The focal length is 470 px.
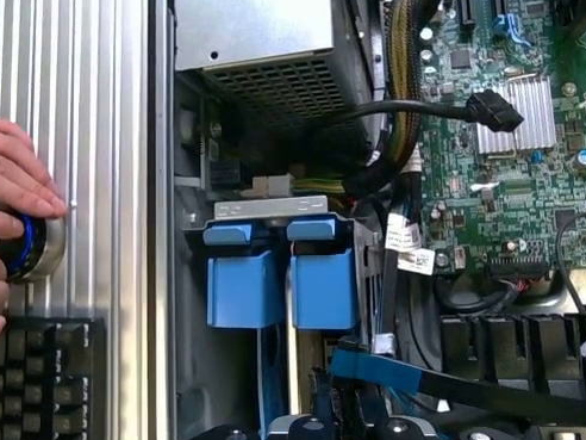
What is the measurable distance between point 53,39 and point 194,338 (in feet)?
1.147

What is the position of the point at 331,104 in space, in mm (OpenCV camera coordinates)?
(18, -54, 220)

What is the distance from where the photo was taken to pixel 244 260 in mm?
177

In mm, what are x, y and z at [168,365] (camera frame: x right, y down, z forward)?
(-44, 52, 168)

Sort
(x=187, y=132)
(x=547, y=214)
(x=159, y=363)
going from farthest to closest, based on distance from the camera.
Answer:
(x=547, y=214), (x=187, y=132), (x=159, y=363)

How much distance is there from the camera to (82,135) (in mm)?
397

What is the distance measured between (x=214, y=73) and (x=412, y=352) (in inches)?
7.97

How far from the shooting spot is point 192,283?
0.190 meters

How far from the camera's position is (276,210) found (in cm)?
17.6

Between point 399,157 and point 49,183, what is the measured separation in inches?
11.21

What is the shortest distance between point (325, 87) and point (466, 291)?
16.6cm

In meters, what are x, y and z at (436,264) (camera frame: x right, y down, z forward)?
(0.089, 0.027, 0.288)

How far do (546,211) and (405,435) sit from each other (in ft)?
0.720

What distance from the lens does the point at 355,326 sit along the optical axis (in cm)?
16.9

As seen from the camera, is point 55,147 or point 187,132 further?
point 55,147

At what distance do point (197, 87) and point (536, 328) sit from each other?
0.182 m

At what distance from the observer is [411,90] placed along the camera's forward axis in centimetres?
22.7

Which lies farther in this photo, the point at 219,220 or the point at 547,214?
the point at 547,214

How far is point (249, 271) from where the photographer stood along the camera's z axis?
17.7 centimetres

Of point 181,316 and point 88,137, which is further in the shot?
point 88,137

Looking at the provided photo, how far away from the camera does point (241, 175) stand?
200mm

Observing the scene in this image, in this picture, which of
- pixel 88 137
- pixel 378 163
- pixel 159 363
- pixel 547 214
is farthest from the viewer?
pixel 88 137

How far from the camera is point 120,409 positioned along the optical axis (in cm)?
36.2
